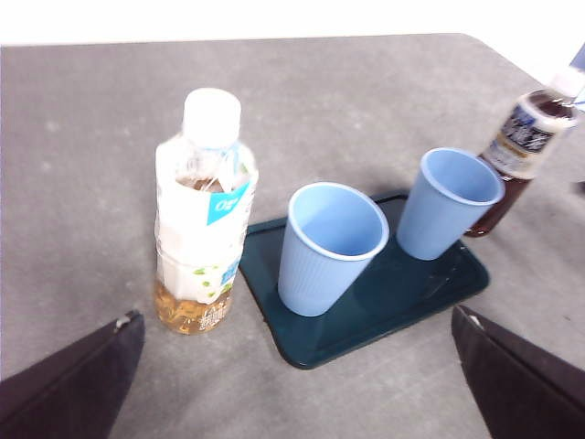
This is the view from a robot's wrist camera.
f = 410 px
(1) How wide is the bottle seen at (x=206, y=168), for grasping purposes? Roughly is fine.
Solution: about 0.06 meters
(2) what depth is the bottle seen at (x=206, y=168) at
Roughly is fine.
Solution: about 0.25 meters
